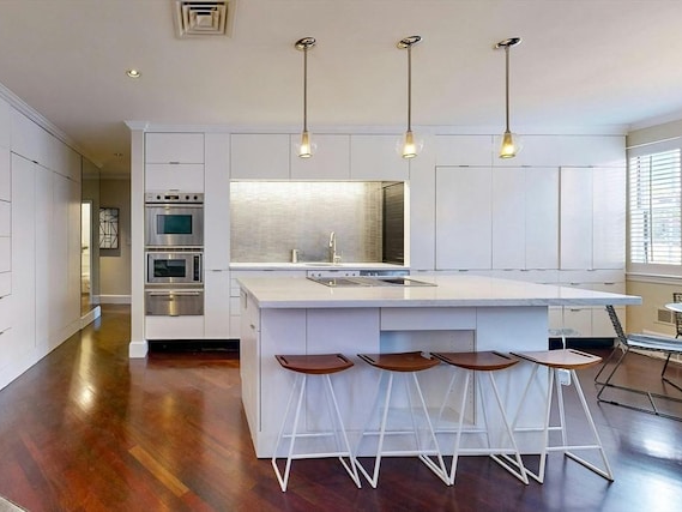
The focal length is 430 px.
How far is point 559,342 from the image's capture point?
5.08m

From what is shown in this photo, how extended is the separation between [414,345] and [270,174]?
286 cm

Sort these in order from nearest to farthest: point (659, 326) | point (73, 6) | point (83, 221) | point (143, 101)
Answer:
point (73, 6)
point (143, 101)
point (659, 326)
point (83, 221)

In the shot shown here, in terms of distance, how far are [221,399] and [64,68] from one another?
2.66m

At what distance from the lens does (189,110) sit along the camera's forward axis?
13.5ft

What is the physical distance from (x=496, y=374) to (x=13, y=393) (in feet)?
11.7

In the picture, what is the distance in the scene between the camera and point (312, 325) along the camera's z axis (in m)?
2.37

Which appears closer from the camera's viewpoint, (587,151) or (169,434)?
(169,434)

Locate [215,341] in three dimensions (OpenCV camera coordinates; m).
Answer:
(-1.39, 0.94, 4.78)

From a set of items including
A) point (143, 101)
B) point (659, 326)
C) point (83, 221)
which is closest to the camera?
point (143, 101)

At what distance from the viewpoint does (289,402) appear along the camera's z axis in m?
2.28

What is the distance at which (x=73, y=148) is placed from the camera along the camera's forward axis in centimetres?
545

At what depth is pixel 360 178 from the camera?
4801mm

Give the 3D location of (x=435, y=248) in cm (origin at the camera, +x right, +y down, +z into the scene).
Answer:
(105, -8, 484)

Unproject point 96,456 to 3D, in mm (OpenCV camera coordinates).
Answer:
(-1347, 1103, 2372)

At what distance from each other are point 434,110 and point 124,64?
270 centimetres

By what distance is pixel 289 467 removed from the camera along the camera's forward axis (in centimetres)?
218

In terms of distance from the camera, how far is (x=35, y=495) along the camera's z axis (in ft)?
6.57

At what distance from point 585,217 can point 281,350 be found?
162 inches

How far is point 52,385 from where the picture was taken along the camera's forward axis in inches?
140

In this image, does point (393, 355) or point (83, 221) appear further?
point (83, 221)

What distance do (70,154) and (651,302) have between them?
6.91m

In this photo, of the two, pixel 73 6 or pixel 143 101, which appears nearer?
pixel 73 6
